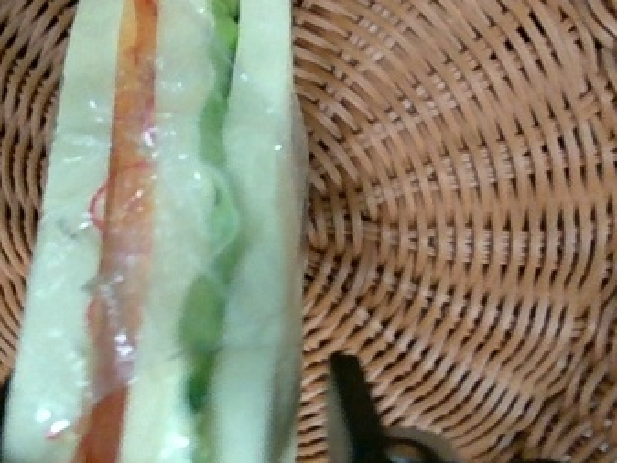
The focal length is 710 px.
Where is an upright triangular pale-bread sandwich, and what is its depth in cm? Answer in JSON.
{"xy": [169, 312], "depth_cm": 12.5}
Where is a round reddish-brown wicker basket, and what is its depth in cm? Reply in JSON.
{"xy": [535, 74], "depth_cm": 18.7}
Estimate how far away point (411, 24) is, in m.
0.188
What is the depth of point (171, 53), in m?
0.149
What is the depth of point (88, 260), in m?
0.129
